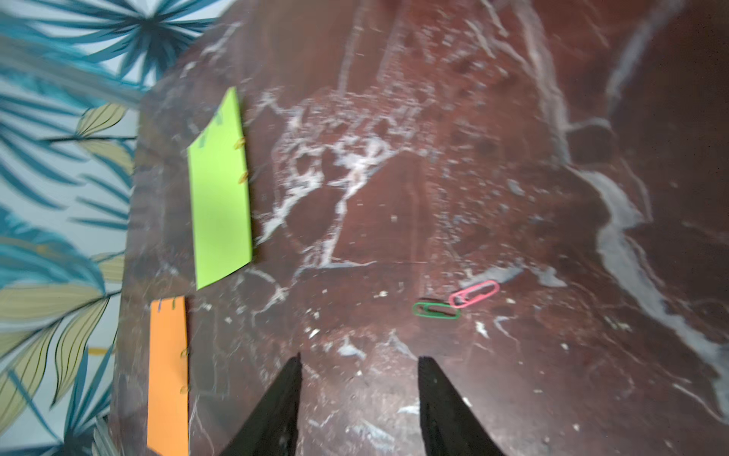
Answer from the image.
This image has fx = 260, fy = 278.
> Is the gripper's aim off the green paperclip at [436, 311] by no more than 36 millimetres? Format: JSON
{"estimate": false}
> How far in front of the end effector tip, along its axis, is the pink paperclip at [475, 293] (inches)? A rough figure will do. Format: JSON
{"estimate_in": 2}
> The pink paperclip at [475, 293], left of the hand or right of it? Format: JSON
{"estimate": "right"}
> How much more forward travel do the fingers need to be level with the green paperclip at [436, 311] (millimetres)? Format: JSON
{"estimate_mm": 60}
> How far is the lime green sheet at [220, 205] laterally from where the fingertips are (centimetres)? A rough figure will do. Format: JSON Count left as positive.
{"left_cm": 18}
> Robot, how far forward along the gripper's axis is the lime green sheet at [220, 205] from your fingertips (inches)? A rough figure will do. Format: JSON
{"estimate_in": 10}
